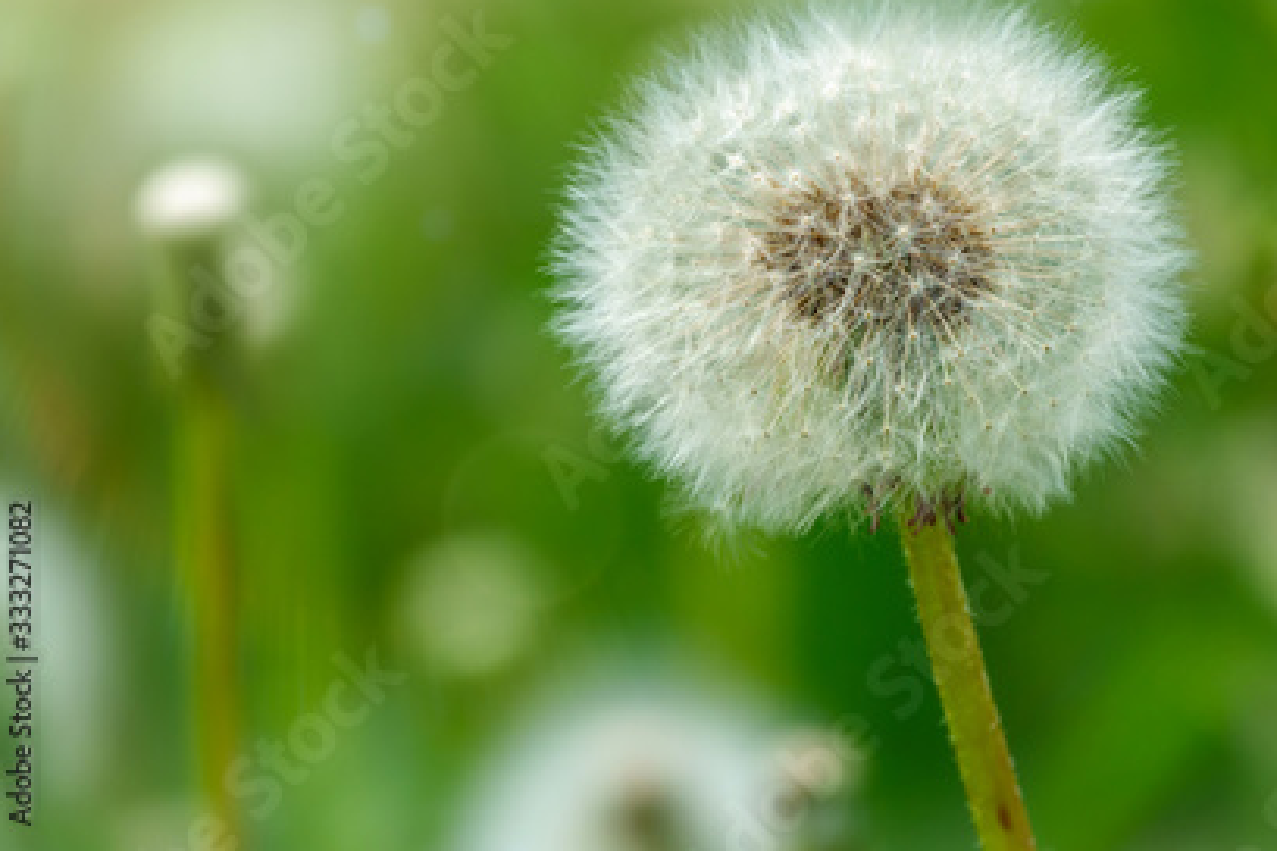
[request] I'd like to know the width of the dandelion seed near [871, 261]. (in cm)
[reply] 4.6
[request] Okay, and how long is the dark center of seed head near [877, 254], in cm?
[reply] 1.7
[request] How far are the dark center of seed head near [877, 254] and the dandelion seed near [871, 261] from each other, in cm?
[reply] 0.1
